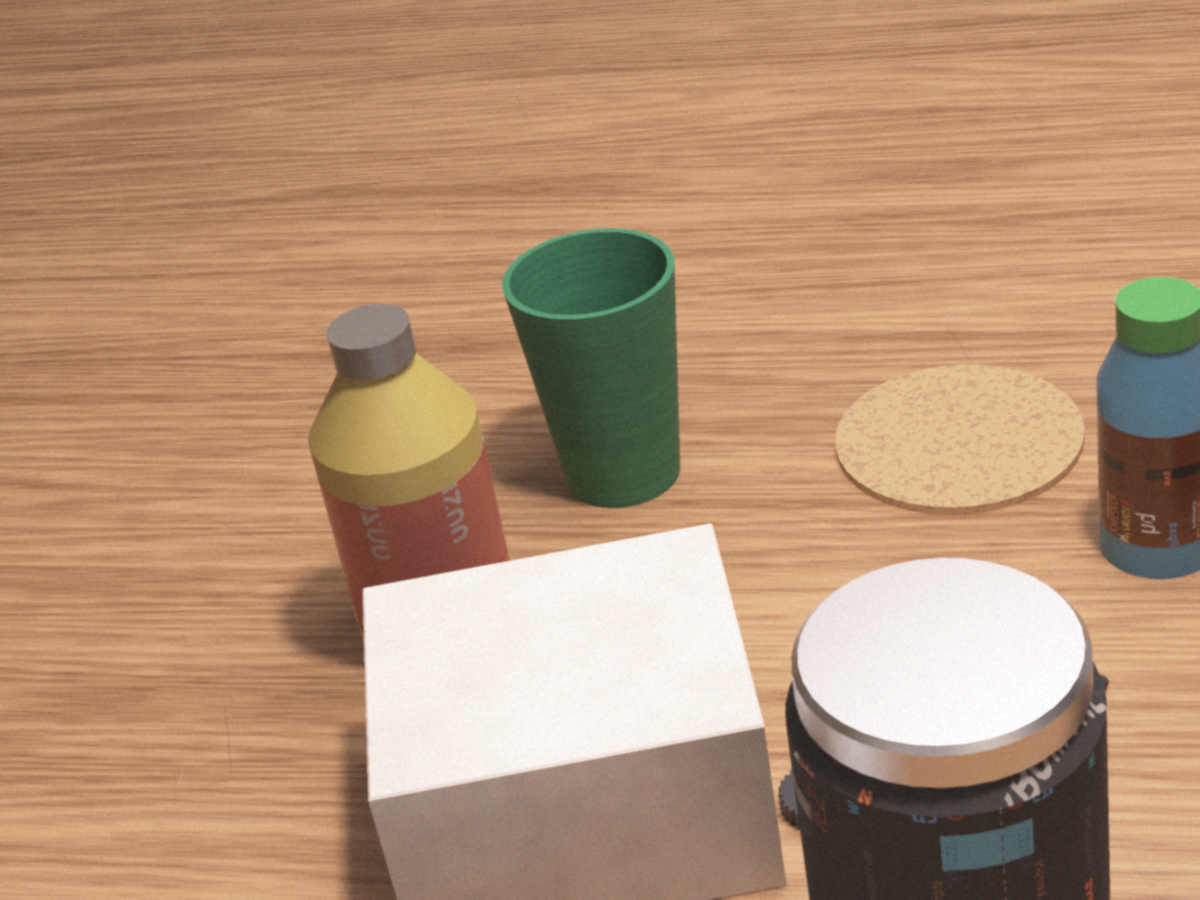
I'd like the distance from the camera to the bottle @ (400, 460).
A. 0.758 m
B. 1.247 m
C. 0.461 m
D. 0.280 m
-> A
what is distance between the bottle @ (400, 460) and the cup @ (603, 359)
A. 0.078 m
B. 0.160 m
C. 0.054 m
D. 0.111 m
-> D
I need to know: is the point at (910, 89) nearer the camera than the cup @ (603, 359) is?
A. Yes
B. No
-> B
